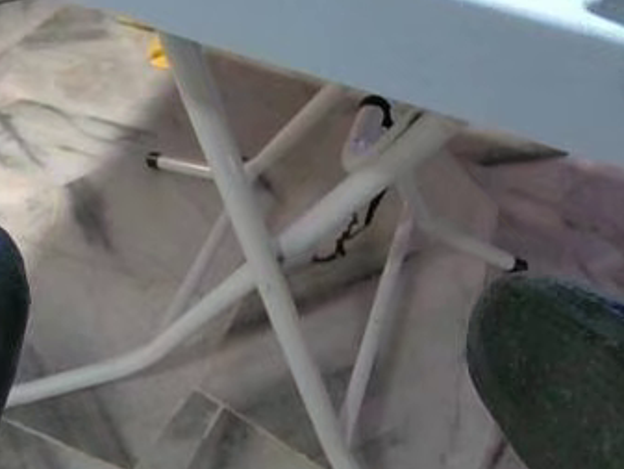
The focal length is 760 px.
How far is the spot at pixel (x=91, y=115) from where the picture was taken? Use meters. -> The depth is 1.244 m.
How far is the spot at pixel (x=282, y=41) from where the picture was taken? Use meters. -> The depth is 0.238 m.
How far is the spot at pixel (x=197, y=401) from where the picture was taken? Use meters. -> The depth is 0.927 m.
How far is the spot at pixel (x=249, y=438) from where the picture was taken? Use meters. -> The depth is 0.911 m.
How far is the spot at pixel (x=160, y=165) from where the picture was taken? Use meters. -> The depth is 1.173 m.
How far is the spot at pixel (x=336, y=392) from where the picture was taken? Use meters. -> The depth is 0.967 m.
